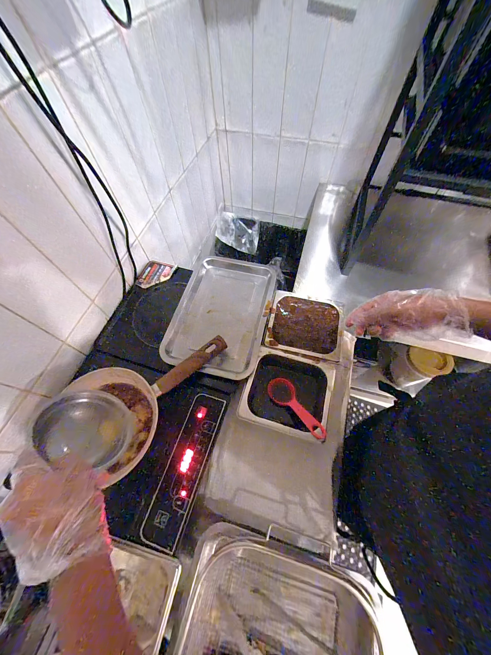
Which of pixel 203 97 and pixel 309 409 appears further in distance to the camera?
pixel 203 97

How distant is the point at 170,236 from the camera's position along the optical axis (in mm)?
767

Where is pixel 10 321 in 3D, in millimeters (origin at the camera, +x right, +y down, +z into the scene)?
(-374, -10, 379)

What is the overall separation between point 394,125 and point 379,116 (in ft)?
0.686

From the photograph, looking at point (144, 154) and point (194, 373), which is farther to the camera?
point (144, 154)

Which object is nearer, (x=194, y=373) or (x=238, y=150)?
(x=194, y=373)

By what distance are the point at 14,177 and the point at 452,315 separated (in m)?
0.684

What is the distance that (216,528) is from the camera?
40.5 centimetres

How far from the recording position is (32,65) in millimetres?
322

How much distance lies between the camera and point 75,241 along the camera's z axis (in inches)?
17.66

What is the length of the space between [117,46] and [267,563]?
3.118 feet

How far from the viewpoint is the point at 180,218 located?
0.822m

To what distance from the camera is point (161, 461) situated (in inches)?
17.08

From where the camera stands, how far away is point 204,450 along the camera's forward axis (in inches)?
17.97

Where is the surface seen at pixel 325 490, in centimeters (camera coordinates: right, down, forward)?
(15.4, 31.5, 46.0)

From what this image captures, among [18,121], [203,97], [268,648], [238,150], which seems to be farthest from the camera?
[238,150]

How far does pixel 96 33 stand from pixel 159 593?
0.921 m

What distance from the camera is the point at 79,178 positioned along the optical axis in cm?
42.6

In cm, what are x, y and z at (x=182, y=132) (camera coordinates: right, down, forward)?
(-17.8, -55.0, 67.2)

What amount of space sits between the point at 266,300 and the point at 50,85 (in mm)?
506

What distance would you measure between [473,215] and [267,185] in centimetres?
76.5

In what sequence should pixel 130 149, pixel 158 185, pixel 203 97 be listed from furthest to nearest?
pixel 203 97, pixel 158 185, pixel 130 149

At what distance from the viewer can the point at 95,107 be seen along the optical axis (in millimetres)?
424
